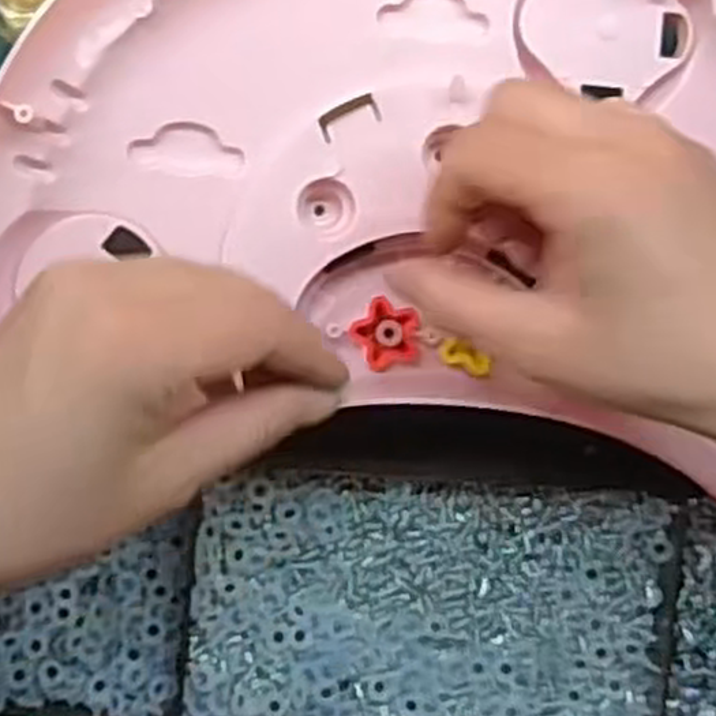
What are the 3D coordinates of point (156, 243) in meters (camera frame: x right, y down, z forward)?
(-0.073, -0.042, 0.370)

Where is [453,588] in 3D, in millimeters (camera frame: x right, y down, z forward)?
(36, 87, 408)

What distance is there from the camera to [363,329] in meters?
0.394

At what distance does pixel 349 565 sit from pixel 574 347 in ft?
0.453

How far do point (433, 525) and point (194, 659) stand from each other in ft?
0.329

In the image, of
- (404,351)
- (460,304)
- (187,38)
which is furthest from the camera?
(404,351)

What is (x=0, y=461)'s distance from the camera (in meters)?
0.259

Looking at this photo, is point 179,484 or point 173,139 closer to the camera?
point 179,484

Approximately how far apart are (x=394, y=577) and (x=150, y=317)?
0.186m

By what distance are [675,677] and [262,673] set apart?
0.160m

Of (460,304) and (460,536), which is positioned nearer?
(460,304)

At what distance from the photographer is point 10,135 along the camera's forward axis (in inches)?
13.50

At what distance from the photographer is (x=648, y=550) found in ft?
1.357

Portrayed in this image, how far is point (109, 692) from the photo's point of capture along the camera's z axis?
1.279ft

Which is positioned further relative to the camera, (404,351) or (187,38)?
(404,351)

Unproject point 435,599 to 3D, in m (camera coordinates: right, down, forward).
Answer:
(0.029, 0.091, 0.408)

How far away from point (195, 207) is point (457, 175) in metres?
0.103

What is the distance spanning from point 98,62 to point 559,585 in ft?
0.854

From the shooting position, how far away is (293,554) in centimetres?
39.5

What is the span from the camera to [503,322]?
318 mm

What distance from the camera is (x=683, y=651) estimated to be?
1.378ft

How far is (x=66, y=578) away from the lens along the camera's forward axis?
0.402 meters

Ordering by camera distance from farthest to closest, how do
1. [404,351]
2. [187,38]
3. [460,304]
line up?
1. [404,351]
2. [187,38]
3. [460,304]
